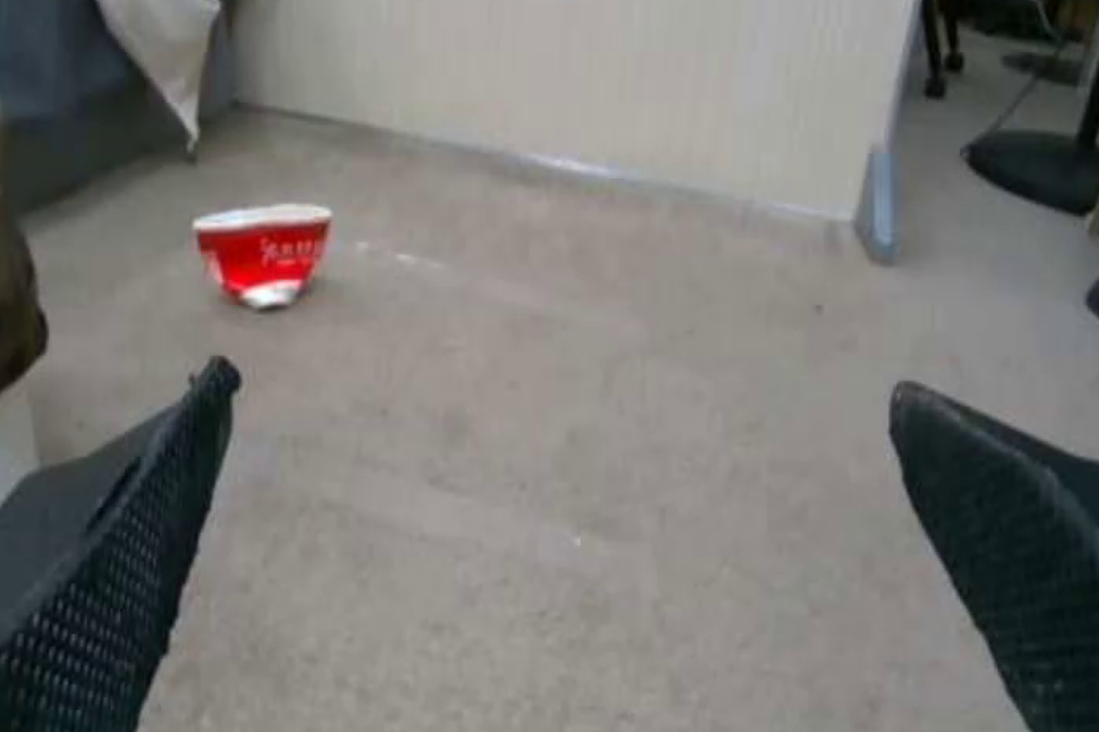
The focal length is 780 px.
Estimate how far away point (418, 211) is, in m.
1.19
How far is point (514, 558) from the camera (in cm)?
64.1
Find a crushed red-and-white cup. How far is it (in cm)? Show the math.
Pixel: (264, 250)
Endpoints: (205, 263), (323, 251)
Size in pixels = √((323 − 205)² + (263 − 251)²) = 119 px
Real size ≈ 13.6 cm
Depth = focal length × real size / size in pixels = 780 × 13.6 / 119 = 89.1 cm
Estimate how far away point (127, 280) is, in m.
0.96
